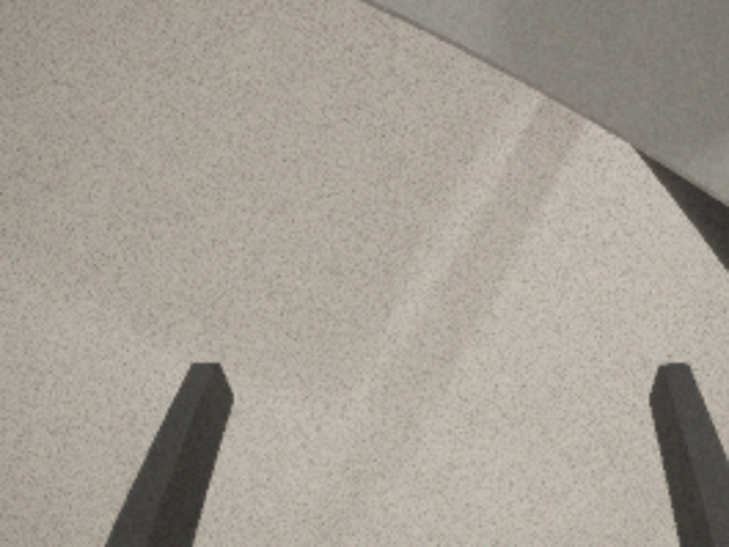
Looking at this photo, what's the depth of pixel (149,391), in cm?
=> 152.1
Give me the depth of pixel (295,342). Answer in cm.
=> 136.3
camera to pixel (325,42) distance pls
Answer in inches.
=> 39.1
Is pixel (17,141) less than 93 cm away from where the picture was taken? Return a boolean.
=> false
